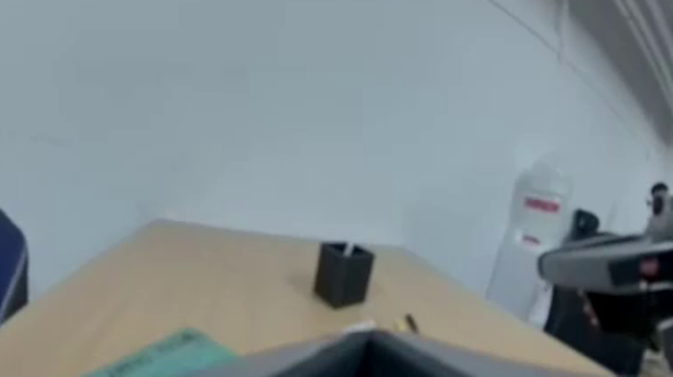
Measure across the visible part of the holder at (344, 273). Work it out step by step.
Actual span ≈ 11.8 cm
Edges: (315, 271), (371, 279)
Apparent span = √((371 - 315)² + (279 - 271)²) = 57 px
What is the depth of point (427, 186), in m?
1.161
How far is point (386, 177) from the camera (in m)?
1.078
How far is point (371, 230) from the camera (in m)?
1.094
